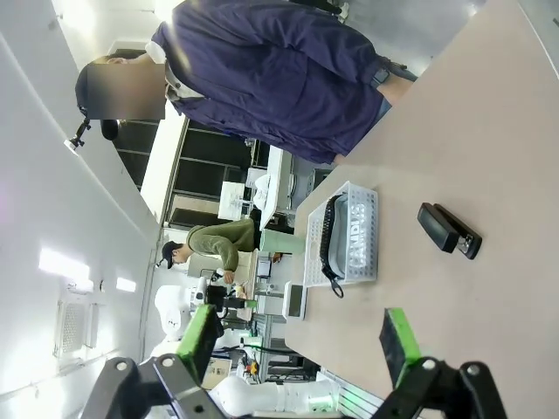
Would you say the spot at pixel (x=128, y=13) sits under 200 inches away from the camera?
yes
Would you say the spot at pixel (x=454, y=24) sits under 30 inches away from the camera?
no
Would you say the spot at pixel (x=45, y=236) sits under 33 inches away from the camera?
no
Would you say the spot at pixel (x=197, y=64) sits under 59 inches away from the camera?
yes
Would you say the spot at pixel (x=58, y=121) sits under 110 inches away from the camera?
yes
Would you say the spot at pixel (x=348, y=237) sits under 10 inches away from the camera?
no
